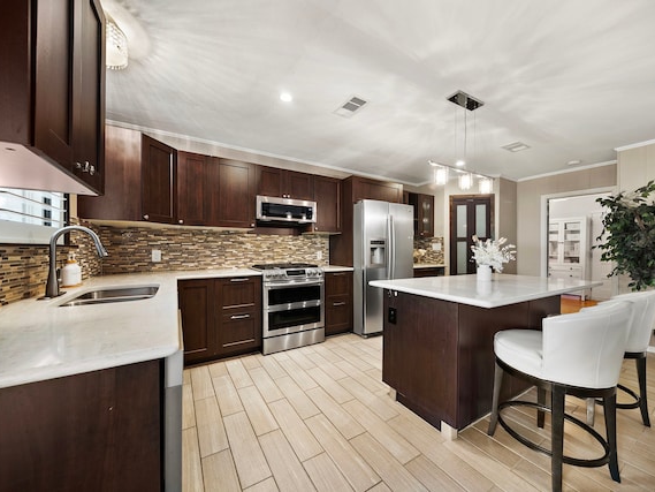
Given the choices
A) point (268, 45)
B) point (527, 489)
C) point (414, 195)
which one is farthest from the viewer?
point (414, 195)

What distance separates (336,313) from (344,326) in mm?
238

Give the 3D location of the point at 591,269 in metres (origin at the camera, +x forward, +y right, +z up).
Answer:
(5.97, 6.10, -0.53)

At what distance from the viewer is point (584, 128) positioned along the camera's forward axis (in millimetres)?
2832

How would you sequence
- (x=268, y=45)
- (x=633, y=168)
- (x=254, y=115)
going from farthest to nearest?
1. (x=633, y=168)
2. (x=254, y=115)
3. (x=268, y=45)

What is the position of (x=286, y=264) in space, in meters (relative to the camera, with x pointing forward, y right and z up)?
(3.61, -0.56, -0.25)

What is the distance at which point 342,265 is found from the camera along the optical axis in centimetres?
399

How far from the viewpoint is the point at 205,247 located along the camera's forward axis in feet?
11.2

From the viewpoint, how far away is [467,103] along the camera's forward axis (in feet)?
7.86

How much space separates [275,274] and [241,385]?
1164 millimetres

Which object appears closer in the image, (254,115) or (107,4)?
(107,4)

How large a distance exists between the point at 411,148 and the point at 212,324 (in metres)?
3.24

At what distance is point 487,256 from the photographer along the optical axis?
6.87 feet

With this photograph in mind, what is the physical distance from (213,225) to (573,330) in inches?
125

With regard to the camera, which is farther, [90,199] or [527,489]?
[90,199]

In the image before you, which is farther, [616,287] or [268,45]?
[616,287]

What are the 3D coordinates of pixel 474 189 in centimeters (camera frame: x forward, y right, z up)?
(478, 270, 103)

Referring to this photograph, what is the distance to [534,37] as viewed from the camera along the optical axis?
163 centimetres

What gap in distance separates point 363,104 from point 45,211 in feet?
8.29

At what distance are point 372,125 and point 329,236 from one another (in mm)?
1913

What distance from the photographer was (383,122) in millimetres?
2829

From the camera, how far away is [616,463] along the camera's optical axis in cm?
132

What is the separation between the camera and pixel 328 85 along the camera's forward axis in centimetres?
220
